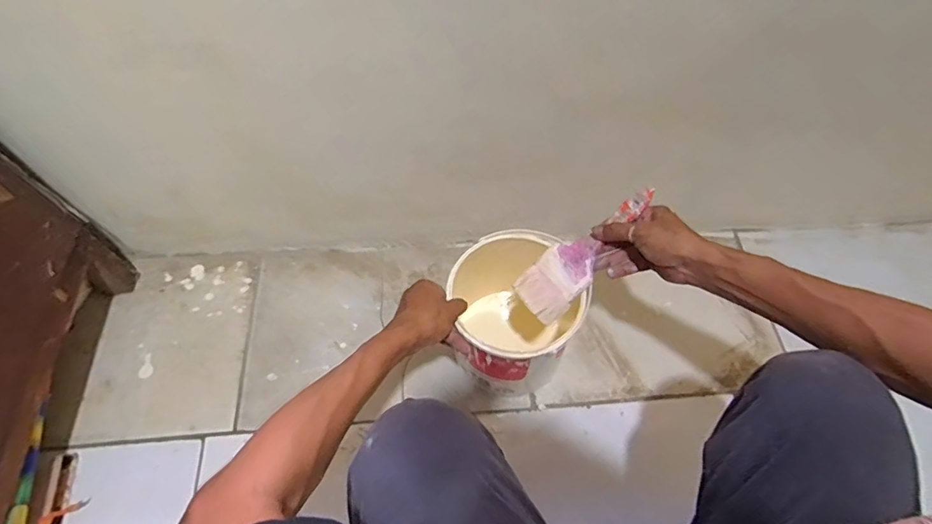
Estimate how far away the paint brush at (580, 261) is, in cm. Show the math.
Edges: (528, 310), (650, 188)
True size parallel to the image plane ≈ 20.8 cm
Apparent size = sqrt((650 - 528)^2 + (310 - 188)^2) = 173 px
Focal length ≈ 500 px
Distance = focal length * true size / apparent size = 500 * 20.8 / 173 = 60.1 cm
